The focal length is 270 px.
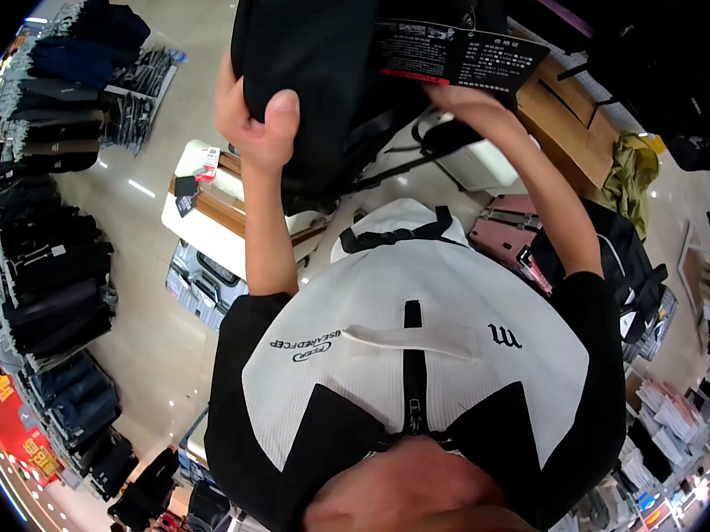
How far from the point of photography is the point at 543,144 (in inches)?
31.52

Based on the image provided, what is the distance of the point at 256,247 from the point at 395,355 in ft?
0.655

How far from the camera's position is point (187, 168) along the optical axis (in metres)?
0.715

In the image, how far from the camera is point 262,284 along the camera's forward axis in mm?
344

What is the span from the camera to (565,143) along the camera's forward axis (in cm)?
74.5

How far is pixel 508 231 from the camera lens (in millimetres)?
960

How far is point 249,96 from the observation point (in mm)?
136

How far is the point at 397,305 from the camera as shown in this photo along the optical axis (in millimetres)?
270

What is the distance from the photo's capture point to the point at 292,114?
145 mm

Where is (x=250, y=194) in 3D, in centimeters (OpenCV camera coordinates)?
(-10.4, -7.1, 25.0)

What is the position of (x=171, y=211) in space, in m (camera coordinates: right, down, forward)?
(-0.638, -0.192, 0.776)

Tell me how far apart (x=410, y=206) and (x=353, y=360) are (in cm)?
47.5

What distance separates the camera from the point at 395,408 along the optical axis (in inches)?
6.53

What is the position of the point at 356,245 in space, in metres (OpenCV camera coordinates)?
(0.002, -0.033, 0.432)
